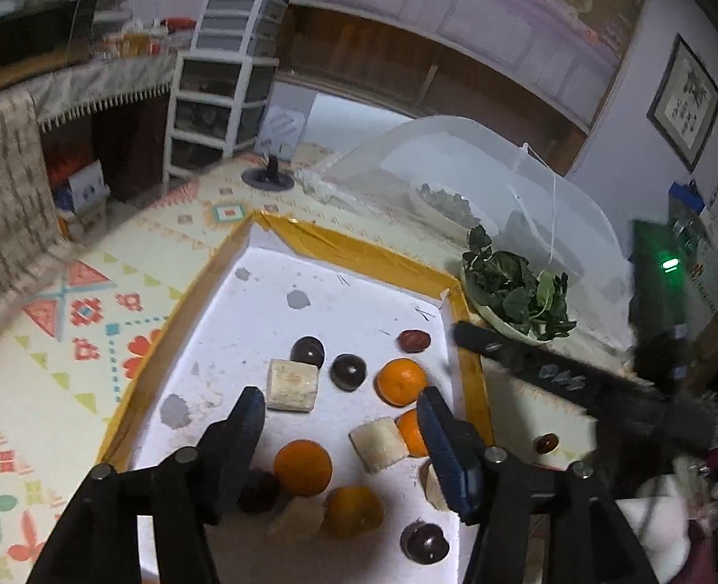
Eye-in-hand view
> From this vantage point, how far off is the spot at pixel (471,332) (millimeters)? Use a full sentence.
In camera coordinates, the spot at pixel (471,332) has a depth of 189mm.
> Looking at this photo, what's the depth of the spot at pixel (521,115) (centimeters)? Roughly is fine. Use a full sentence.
The estimated depth of the spot at pixel (521,115) from the camera is 118cm.
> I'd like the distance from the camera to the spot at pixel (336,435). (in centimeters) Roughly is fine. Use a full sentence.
Looking through the camera, the spot at pixel (336,435) is about 20cm away.
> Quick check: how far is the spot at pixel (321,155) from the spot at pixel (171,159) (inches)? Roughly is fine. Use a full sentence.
The spot at pixel (321,155) and the spot at pixel (171,159) sit about 44in from each other.
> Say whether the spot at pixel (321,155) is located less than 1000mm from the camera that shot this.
yes
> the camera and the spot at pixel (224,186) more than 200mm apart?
yes
